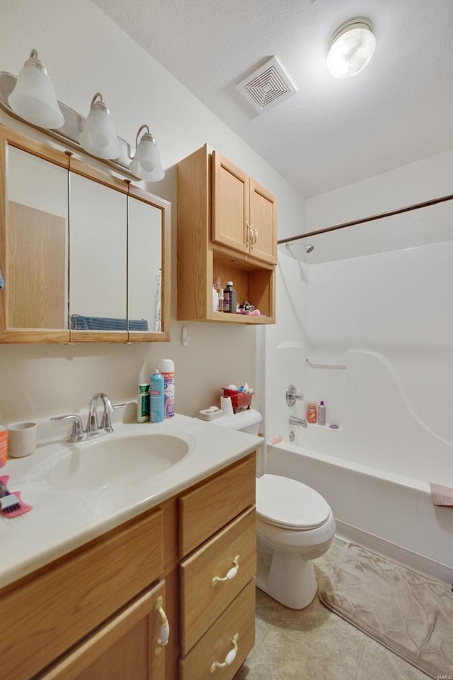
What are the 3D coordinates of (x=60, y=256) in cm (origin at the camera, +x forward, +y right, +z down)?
(96, -57, -29)

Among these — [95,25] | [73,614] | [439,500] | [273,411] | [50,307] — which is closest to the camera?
[73,614]

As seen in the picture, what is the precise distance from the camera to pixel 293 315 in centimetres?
238

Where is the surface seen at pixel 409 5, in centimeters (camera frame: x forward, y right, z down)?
(112, 73, -134)

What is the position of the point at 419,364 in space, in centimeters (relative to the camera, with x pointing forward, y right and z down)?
(205, 142, 18)

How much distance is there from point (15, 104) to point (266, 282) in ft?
4.27

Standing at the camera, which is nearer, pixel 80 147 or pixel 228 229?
pixel 80 147

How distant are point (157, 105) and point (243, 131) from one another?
66cm

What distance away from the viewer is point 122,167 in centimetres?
113

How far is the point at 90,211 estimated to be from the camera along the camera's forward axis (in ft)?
3.39

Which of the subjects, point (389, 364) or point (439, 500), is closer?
point (439, 500)

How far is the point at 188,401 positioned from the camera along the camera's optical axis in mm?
1460

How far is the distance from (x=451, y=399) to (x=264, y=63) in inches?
89.8

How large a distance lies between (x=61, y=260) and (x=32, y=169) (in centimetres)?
28

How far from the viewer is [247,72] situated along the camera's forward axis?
139 centimetres

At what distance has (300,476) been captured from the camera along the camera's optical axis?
183cm

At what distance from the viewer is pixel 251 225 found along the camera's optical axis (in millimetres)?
1490

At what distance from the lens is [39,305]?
90 centimetres

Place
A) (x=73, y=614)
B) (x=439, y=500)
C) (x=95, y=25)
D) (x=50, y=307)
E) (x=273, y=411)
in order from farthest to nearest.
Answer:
(x=273, y=411) → (x=439, y=500) → (x=95, y=25) → (x=50, y=307) → (x=73, y=614)

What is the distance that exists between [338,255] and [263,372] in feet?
4.50

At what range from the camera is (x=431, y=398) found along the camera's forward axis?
198 cm

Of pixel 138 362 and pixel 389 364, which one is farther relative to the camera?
pixel 389 364

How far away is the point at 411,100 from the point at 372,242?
97 cm
